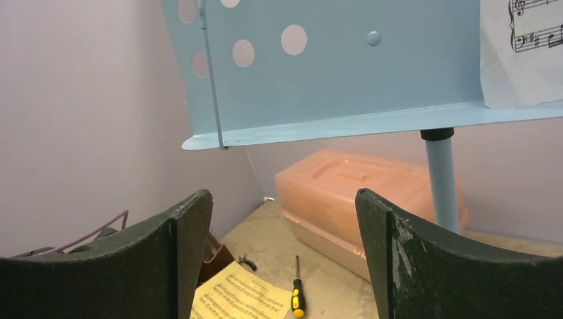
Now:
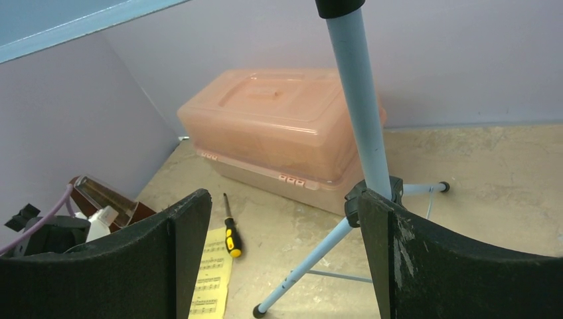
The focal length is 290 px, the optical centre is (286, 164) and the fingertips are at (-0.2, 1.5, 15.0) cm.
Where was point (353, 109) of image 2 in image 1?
[435, 194]
